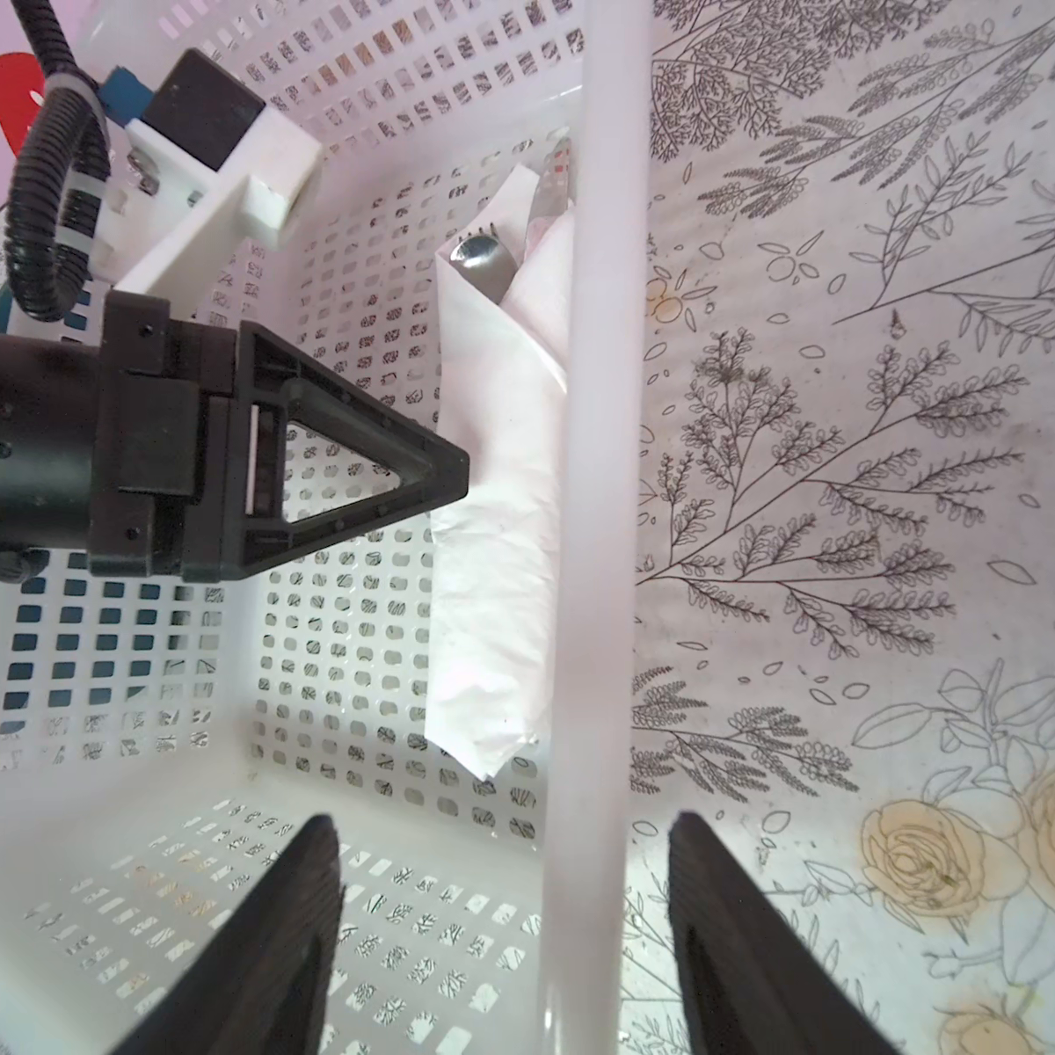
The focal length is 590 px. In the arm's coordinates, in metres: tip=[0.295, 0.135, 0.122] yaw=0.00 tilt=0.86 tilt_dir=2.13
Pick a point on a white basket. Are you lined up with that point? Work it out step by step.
White basket: pixel (163, 716)
Where the gripper would land if lowered straight down: (535, 832)
Offset right in the image ≈ -0.223 m
Offset up in the image ≈ 0.006 m
Image right, in the arm's axes = (cos(yaw), sin(yaw)) = (cos(0.00), sin(0.00)) = (1.000, 0.000)
Image up, in the arm's axes = (-sin(yaw), cos(yaw)) = (0.000, 1.000)
Move = offset right × image right + offset up × image up = -0.223 × (1.000, 0.000) + 0.006 × (0.000, 1.000) = (-0.223, 0.006) m
Target = tip + move = (0.295, 0.135) + (-0.223, 0.006) = (0.072, 0.141) m
Distance to move = √((-0.223)² + 0.006²) = 0.223 m
Lined up (within 0.02 m)? 0.223 ≥ 0.02, so no
